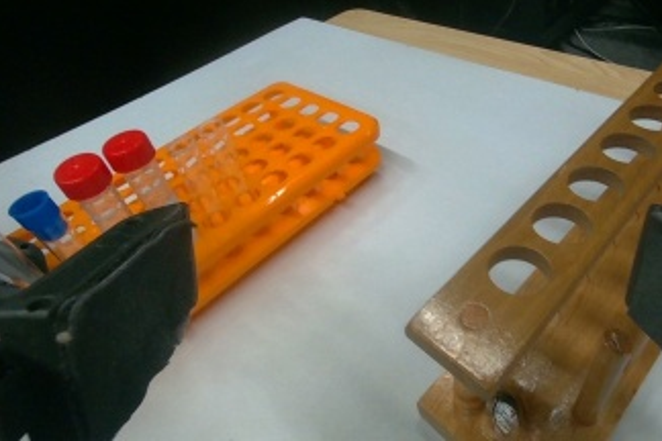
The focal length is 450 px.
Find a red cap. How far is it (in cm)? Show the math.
Location: (80, 176)
Edge pixels: (73, 158), (92, 195)
Size in pixels = √((92 − 73)² + (195 − 158)²) = 42 px
True size ≈ 1.9 cm
Distance = focal length × true size ÷ size in pixels = 450 × 1.9 ÷ 42 = 20.4 cm
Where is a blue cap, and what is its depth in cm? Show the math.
Location: (33, 211)
Edge pixels: (20, 196), (60, 236)
Size in pixels = √((60 − 20)² + (236 − 196)²) = 57 px
True size ≈ 2.4 cm
Distance = focal length × true size ÷ size in pixels = 450 × 2.4 ÷ 57 = 18.9 cm
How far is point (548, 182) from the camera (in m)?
0.194
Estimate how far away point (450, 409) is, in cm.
19.8
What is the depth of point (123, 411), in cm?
6.6
